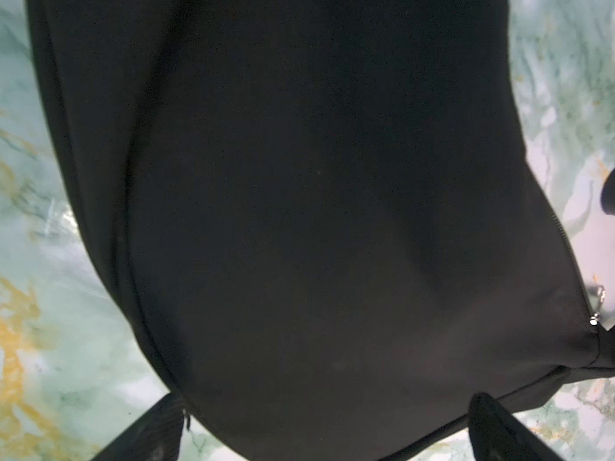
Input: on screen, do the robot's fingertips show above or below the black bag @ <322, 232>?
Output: below
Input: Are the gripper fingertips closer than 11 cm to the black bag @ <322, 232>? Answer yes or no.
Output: yes
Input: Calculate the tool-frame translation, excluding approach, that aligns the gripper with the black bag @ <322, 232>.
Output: right 0.1 cm, up 4.0 cm
